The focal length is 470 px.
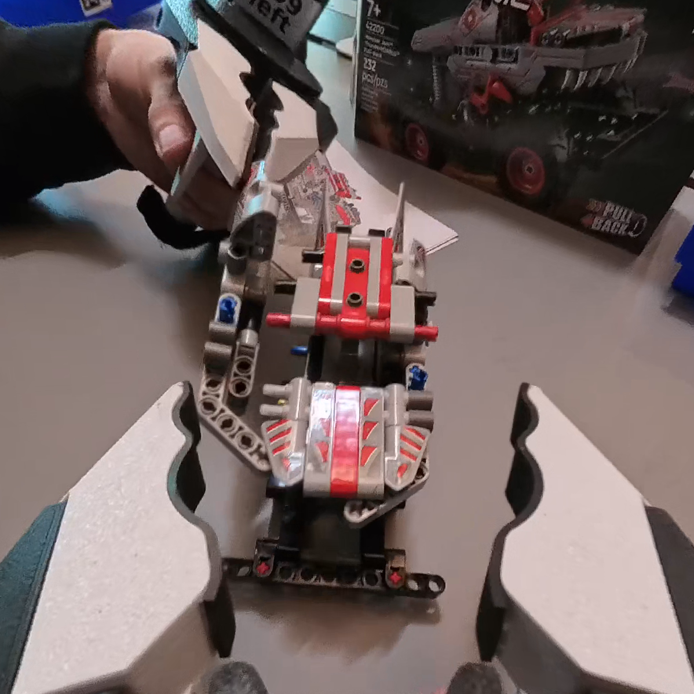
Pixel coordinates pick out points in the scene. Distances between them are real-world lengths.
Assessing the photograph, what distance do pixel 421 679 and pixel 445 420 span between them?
12.0 centimetres

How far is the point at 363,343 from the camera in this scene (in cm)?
17.0

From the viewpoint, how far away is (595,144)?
0.335 metres

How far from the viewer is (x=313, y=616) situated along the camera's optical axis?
0.544ft

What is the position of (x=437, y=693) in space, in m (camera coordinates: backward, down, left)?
(-0.148, 0.125, -0.032)

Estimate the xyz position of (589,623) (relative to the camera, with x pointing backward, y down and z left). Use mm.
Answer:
(-60, 39, -34)

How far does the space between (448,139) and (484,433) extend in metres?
0.265

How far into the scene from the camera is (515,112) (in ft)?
1.174

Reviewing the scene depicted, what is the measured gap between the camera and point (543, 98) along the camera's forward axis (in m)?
0.342

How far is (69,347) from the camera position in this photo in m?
0.260

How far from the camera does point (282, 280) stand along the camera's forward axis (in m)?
0.173

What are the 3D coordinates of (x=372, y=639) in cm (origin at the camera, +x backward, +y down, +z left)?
(-16.0, 11.2, -1.0)

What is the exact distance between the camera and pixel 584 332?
11.36 inches

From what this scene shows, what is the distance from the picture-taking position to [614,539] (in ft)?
0.242
